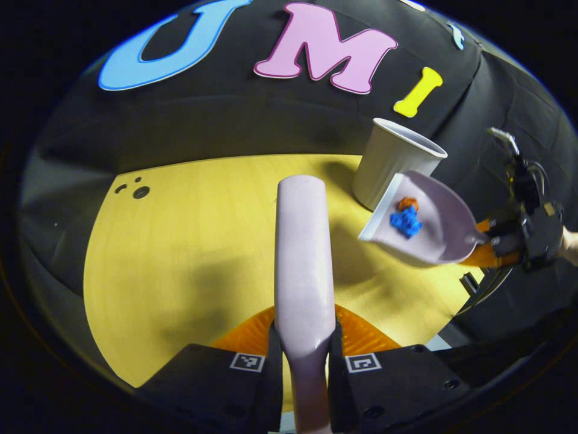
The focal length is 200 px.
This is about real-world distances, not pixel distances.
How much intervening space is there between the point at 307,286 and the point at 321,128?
52.6cm

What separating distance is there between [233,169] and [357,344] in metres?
0.54

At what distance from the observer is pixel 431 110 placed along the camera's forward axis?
18.32 inches

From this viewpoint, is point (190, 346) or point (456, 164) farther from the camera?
point (456, 164)

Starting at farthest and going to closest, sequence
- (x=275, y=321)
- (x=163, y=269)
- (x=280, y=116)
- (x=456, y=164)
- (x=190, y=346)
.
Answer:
(x=456, y=164) > (x=280, y=116) > (x=163, y=269) > (x=275, y=321) > (x=190, y=346)

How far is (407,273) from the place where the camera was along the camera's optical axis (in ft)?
1.19

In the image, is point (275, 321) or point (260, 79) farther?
point (260, 79)

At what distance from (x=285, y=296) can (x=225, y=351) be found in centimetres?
5.1

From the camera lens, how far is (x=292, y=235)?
124 millimetres

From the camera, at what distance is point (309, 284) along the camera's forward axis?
10.7 centimetres

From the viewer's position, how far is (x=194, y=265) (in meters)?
0.32

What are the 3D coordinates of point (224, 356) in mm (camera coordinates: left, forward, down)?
(31, 62, 71)

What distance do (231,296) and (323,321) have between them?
0.802 ft

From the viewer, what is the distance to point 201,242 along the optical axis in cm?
35.5

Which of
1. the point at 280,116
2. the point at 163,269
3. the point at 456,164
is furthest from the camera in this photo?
the point at 456,164

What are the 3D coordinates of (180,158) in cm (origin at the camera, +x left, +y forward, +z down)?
(30.8, 46.1, -18.8)

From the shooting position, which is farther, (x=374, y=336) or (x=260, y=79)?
(x=260, y=79)

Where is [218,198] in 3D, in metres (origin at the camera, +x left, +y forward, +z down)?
(0.169, 0.440, -0.052)

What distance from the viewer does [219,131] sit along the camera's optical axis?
429mm

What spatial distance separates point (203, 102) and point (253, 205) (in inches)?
12.10

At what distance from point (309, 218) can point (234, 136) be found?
1.451 ft

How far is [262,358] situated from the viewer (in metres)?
0.06

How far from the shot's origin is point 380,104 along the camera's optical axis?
44.6 cm
